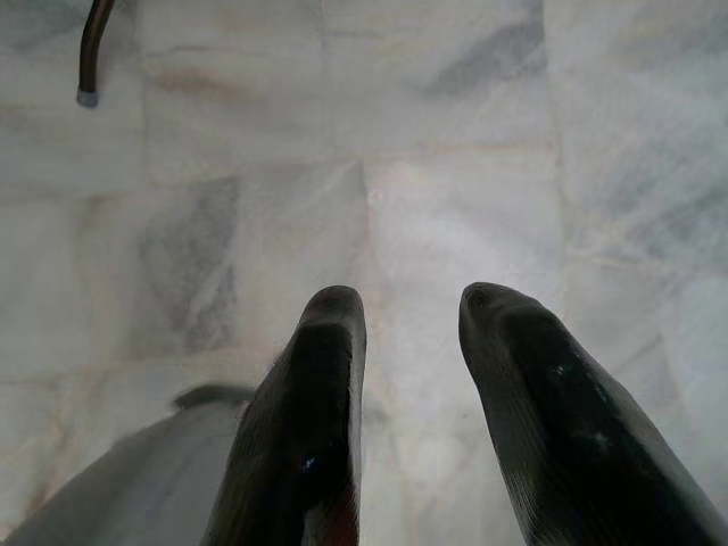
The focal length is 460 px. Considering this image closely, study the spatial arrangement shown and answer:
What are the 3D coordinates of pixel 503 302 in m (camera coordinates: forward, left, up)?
(0.081, -0.025, -0.006)

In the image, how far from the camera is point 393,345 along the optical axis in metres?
0.666

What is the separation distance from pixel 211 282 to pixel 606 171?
61.2cm

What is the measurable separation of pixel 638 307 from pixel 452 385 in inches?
11.49

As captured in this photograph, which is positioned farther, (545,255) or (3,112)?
(3,112)

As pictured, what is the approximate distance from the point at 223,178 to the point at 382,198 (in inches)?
9.68

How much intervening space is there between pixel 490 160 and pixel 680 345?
1.246ft

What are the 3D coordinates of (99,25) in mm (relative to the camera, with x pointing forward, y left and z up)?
(646, 372, 341)

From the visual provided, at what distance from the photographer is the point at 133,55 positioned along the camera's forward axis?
733 millimetres

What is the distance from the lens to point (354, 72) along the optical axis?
697 mm

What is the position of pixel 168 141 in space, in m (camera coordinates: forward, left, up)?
(0.712, 0.302, 0.194)

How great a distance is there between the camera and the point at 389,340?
667 mm

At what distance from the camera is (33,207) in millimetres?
745

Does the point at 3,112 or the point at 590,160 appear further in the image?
the point at 3,112

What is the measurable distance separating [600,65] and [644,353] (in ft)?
1.408

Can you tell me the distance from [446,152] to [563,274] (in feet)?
0.811

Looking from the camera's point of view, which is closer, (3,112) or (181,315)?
(181,315)

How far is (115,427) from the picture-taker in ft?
2.228

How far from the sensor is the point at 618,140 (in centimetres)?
67.2

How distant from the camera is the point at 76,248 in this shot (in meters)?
0.716

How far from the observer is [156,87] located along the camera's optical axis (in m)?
0.722
